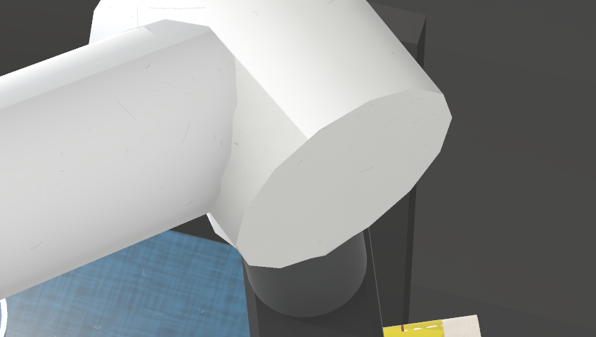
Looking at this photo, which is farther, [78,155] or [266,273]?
[266,273]

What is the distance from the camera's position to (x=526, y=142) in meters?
2.153

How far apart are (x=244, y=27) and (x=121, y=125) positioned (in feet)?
0.182

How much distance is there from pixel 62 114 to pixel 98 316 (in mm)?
653

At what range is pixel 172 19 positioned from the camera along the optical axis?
0.794 m

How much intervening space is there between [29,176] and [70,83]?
0.121 ft

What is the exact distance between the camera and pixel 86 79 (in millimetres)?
762

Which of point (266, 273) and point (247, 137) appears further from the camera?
point (266, 273)

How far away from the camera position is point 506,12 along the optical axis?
2.222 meters

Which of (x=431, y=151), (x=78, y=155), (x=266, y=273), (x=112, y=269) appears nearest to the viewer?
(x=78, y=155)

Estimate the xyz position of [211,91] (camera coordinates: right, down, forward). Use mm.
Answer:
(-27, -24, 774)

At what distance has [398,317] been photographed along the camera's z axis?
1619 mm

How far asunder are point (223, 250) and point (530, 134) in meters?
0.786

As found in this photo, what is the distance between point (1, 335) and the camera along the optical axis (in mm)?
1287

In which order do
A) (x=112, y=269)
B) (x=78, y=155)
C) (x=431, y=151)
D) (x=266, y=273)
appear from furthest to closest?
(x=112, y=269), (x=266, y=273), (x=431, y=151), (x=78, y=155)

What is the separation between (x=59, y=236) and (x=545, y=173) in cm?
141.8

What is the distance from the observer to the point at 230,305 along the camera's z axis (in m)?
1.397

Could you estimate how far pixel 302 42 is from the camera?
78.0 centimetres

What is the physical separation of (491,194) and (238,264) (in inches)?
29.33

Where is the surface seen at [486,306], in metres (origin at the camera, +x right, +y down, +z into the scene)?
(0.159, 0.117, 2.073)

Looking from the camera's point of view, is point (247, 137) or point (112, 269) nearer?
point (247, 137)

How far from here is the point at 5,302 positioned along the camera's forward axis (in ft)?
4.257

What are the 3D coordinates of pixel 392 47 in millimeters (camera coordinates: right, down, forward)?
(31, -39, 797)
